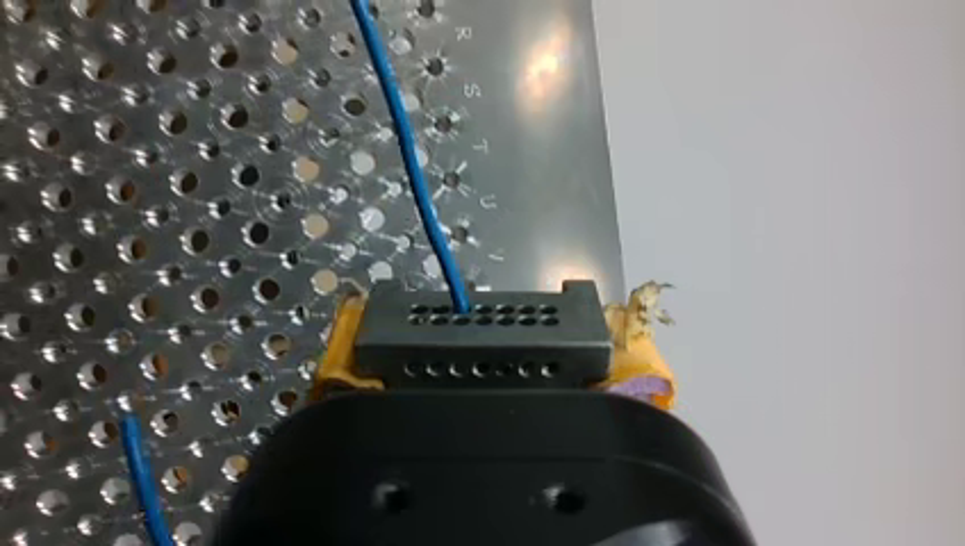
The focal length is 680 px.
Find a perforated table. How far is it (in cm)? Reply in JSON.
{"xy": [171, 171], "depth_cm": 23.2}
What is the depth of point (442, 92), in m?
0.25
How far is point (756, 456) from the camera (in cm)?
28.7
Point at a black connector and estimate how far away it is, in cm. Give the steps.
Position in the image: (479, 326)
Edges: (358, 334), (608, 334)
Size in the image = 608 - 358 = 250 px
Actual size ~ 4.1 cm
Depth = focal length * actual size / size in the image = 680 * 4.1 / 250 = 11.2 cm
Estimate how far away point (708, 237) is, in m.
0.28
